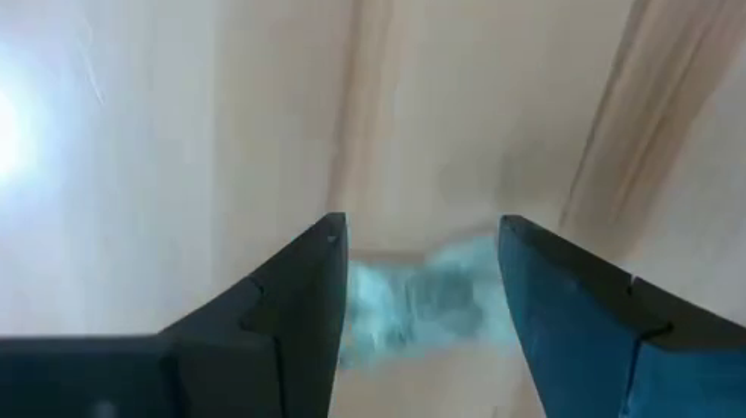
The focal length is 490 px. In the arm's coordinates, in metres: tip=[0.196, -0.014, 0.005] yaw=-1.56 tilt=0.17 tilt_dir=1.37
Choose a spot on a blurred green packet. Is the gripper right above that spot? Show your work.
Blurred green packet: at (414, 305)
Spot straight below the gripper: (429, 213)
Gap right in the picture: about -0.003 m
Gap up in the picture: about -0.027 m
Picture right, in the arm's axes = (cos(yaw), sin(yaw)) = (cos(-1.56), sin(-1.56)) = (0.011, -1.000)
Picture up, in the arm's axes = (-sin(yaw), cos(yaw)) = (1.000, 0.011)
Move = gap right * picture right + gap up * picture up = -0.003 * (0.011, -1.000) + (-0.027) * (1.000, 0.011) = (-0.027, 0.003) m
New position = tip + move = (0.196, -0.014) + (-0.027, 0.003) = (0.169, -0.011) m
Distance to move = sqrt((-0.027)^2 + 0.003^2) = 0.027 m
Lined up (within 0.02 m)? 0.027 >= 0.02, so no
